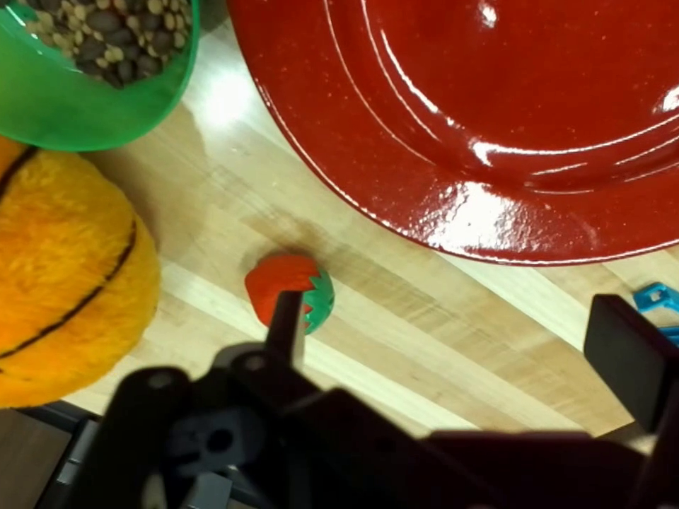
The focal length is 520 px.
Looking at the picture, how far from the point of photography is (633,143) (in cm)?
22.4

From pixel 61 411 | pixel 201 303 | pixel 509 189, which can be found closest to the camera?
pixel 509 189

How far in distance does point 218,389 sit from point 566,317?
24.8cm

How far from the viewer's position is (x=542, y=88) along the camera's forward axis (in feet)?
0.70

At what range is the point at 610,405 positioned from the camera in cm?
35.1

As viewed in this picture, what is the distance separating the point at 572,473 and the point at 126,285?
196mm

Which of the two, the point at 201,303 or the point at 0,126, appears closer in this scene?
the point at 0,126

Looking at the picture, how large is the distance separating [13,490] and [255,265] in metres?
2.45

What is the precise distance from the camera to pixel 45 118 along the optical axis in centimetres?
21.0

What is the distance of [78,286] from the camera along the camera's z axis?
208 mm

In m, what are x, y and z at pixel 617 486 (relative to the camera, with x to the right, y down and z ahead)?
(0.045, 0.037, 0.082)

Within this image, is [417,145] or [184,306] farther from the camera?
[184,306]

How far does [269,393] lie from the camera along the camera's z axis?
103mm

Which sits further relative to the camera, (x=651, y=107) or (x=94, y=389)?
(x=94, y=389)

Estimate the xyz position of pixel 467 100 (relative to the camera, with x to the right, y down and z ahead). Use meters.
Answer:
(0.055, -0.066, 0.221)

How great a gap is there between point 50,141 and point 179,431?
153 mm

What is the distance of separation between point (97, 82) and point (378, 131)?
0.402ft

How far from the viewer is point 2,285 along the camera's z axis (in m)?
0.19

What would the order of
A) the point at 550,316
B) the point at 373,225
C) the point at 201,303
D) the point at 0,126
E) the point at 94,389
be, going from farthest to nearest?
the point at 94,389
the point at 201,303
the point at 550,316
the point at 373,225
the point at 0,126

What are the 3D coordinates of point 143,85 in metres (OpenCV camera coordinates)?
(-0.081, -0.070, 0.218)

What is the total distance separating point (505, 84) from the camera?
216 millimetres

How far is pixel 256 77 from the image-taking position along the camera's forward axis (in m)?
0.20

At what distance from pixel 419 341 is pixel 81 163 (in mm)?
213
